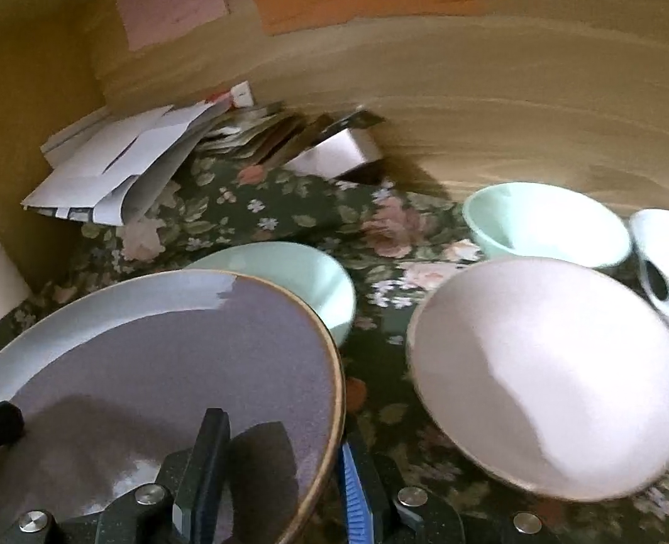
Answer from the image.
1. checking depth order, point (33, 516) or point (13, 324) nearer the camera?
Point (33, 516) is closer to the camera.
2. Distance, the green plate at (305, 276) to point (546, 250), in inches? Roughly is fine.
About 9 in apart.
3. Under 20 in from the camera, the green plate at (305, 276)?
Yes.
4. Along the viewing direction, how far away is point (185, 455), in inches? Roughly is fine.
Point (185, 455) sits about 3 in away.
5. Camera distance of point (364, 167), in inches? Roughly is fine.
Estimated at 14 in.
